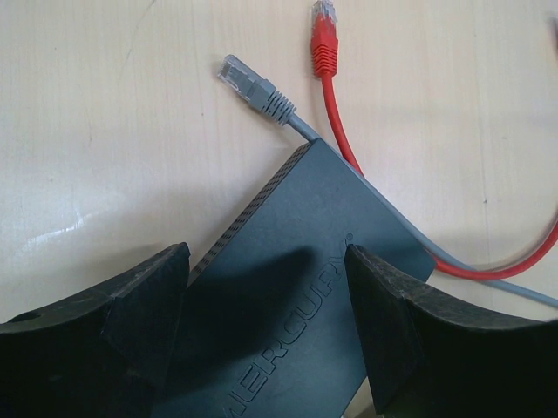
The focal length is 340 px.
Find the distance between the spot at (392, 189) and the camera. [m] Use a full sentence. Answer: Along the camera's viewing axis, the spot at (392, 189) is 0.211 metres out.
What depth would a depth sensor at the camera report for the spot at (259, 190)? [m] Use a full sentence. Answer: The spot at (259, 190) lies at roughly 0.181 metres from the camera.
Find the distance between the spot at (265, 248) and the camera. [m] Use a full sentence. Answer: The camera is separated from the spot at (265, 248) by 0.154 metres.
